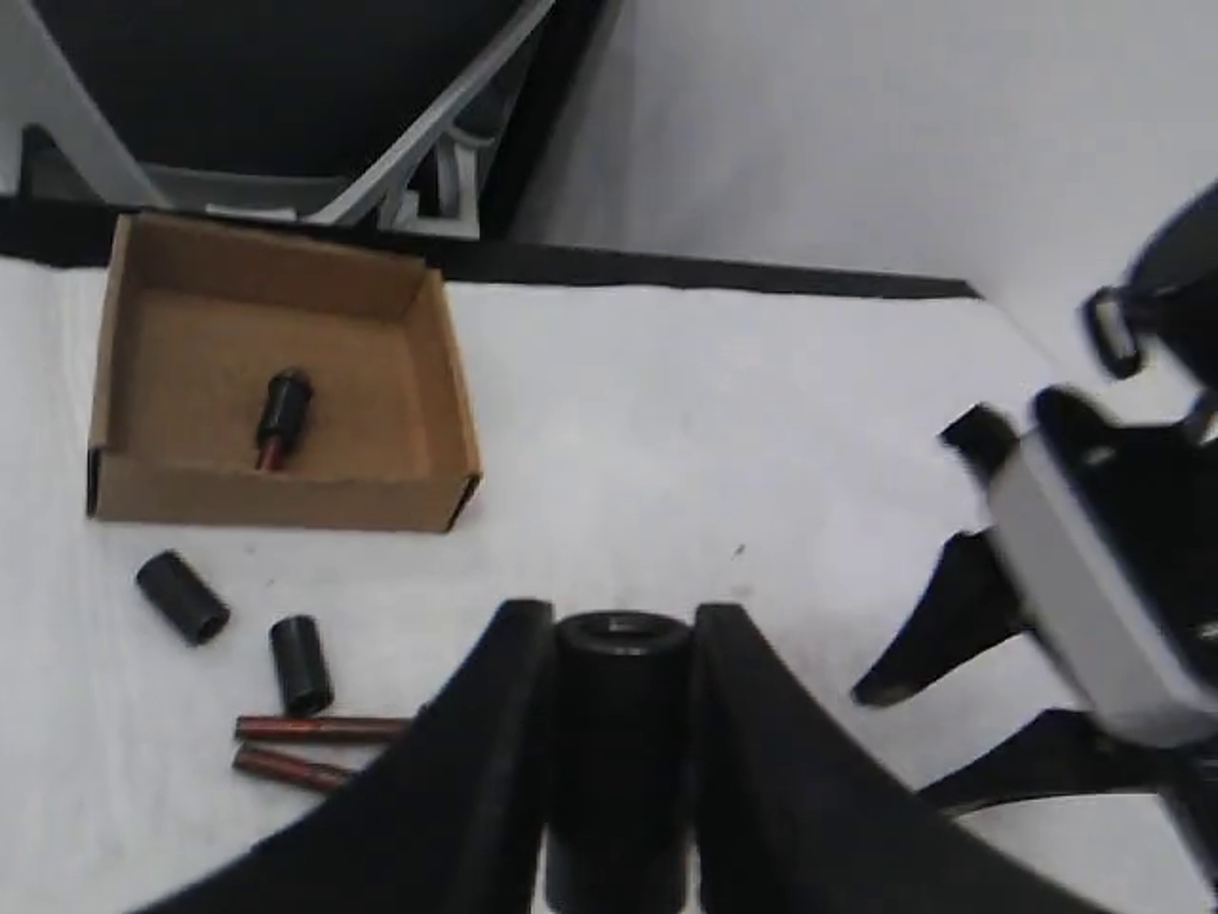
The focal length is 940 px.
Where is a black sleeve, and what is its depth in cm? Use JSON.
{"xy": [617, 732], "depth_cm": 10.6}
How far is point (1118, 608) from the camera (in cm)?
19.4
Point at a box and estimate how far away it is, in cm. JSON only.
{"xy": [440, 393], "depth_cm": 46.9}
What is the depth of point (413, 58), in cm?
78.5
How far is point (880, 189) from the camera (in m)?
1.010
